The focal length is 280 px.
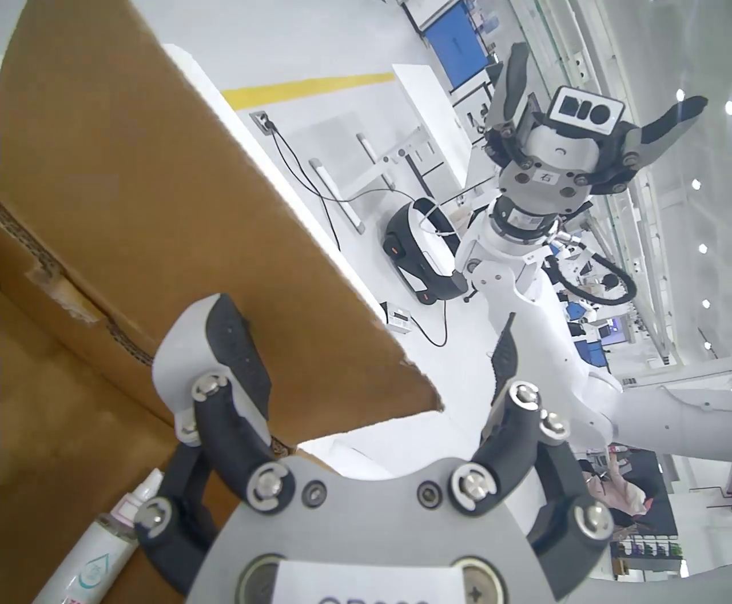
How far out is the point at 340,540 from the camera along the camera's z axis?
0.164 ft

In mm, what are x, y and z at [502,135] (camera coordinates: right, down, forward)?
(100, -130, 207)

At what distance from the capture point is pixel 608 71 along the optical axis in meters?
4.36

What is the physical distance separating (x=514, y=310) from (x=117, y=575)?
1.459 ft

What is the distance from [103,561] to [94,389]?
13.1cm

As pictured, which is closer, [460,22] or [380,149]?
[380,149]

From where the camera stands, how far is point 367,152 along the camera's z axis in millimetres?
2064

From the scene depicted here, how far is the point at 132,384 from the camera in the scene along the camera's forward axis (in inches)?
8.23

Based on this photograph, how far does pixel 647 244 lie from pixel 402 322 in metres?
6.26

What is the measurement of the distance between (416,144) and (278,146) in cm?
67.9

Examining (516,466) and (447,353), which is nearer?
(516,466)

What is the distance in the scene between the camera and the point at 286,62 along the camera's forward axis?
1627mm

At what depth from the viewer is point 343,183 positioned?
5.576ft

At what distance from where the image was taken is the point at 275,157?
50.48 inches

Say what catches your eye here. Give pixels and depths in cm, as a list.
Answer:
- small white bottle (94, 567): 16.5 cm

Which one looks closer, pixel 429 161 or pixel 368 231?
pixel 368 231

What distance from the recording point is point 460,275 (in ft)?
6.04

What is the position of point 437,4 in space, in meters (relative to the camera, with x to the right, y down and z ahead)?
(1.159, -5.382, 4.541)
